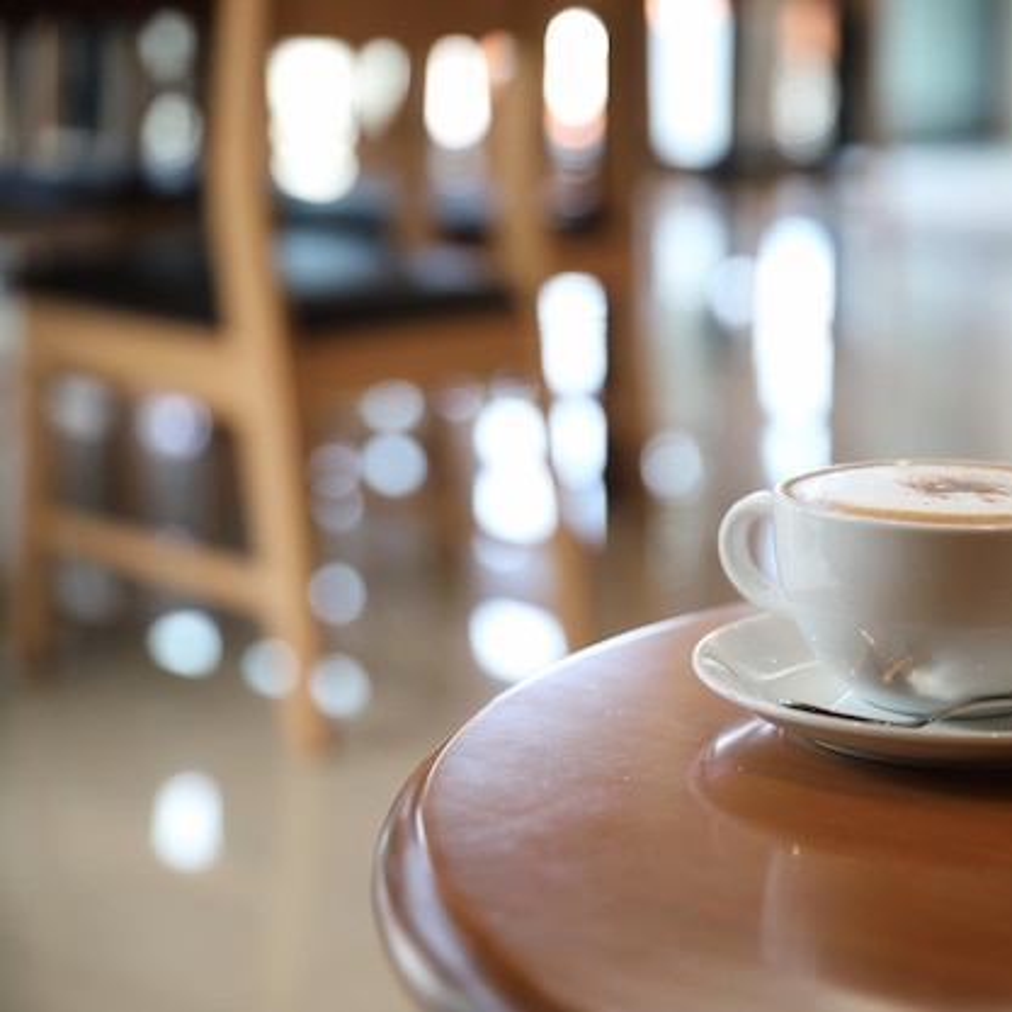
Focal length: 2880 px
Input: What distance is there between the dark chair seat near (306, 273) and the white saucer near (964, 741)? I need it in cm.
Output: 157.0 cm
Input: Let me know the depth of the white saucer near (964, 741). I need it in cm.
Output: 84.1 cm
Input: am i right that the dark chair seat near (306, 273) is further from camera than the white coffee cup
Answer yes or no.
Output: yes
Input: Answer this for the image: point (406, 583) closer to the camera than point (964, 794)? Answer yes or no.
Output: no
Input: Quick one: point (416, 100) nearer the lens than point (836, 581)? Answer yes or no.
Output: no
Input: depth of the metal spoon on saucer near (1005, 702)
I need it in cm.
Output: 87.5 cm
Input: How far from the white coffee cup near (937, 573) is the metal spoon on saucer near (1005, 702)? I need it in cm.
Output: 4.8 cm
